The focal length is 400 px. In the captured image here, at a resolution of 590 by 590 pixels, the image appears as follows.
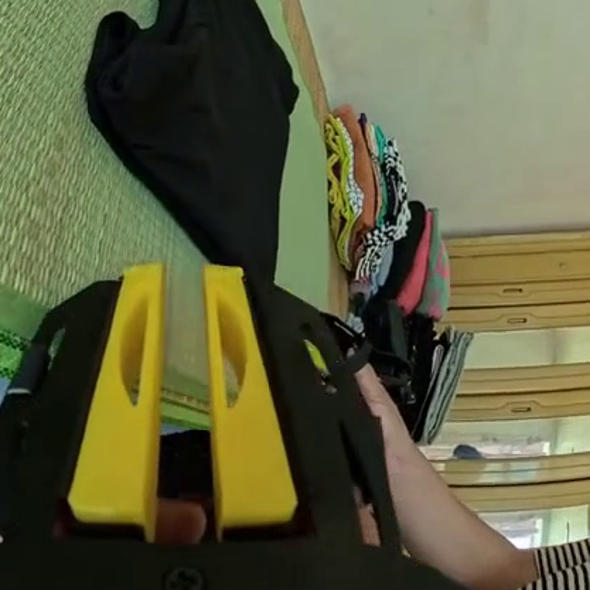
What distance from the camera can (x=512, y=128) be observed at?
4.191ft

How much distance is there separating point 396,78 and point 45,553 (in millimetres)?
1335

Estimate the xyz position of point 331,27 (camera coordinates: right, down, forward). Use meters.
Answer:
(0.141, -0.720, 0.966)

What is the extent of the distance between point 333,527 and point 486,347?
1.867m

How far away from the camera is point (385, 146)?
3.683 ft

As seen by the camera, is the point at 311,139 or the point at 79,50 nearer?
the point at 79,50

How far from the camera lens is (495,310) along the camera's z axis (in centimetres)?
173.2

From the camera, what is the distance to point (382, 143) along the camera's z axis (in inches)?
44.37

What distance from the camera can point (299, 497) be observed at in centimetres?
6.9

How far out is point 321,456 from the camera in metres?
0.075

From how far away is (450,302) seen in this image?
1.784 m

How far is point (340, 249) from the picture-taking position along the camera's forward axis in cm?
117.7

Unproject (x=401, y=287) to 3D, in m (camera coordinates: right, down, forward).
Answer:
(0.375, -0.024, 1.409)

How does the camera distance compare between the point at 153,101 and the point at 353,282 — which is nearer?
the point at 153,101

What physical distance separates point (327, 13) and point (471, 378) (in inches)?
58.24

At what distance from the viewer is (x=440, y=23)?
3.068ft

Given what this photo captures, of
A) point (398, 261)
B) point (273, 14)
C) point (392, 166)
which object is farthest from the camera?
point (398, 261)

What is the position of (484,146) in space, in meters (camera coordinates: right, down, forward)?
(0.726, -0.526, 1.375)

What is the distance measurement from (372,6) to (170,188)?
1005mm

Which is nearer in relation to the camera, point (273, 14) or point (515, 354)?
point (273, 14)

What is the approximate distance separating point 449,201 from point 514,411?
0.925m

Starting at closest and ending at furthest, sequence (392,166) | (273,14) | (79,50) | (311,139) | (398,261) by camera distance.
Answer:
1. (79,50)
2. (273,14)
3. (311,139)
4. (392,166)
5. (398,261)
